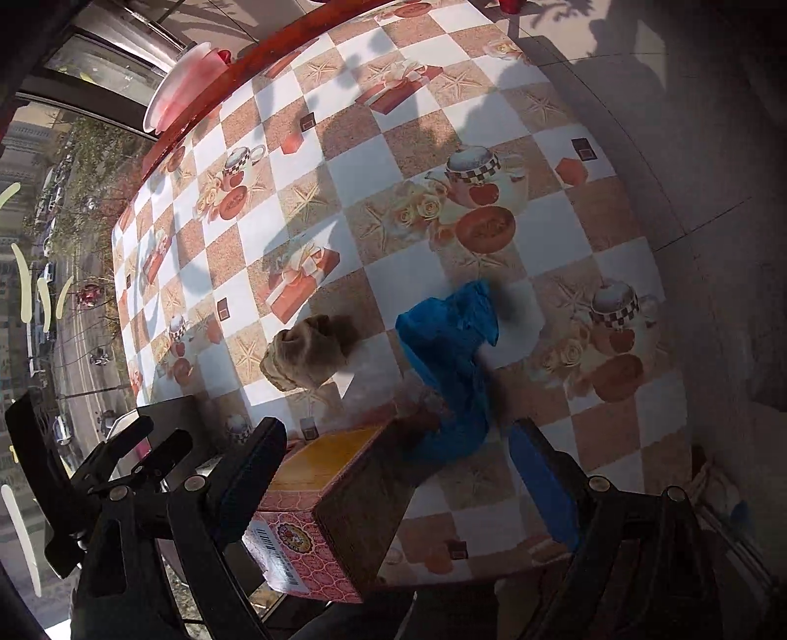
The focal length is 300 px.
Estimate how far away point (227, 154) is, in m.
0.309
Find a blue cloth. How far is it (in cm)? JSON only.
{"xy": [453, 355], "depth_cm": 23.6}
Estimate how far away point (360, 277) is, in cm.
27.0
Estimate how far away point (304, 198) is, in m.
0.281
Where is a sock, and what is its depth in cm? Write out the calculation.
Pixel: (309, 352)
Endpoints: (288, 329), (318, 387)
Span in the image = sqrt((318 - 288)**2 + (387 - 329)**2) = 65 px
True span ~ 5.5 cm
Distance from the camera = focal length * true span / span in the image = 300 * 5.5 / 65 = 25.4 cm
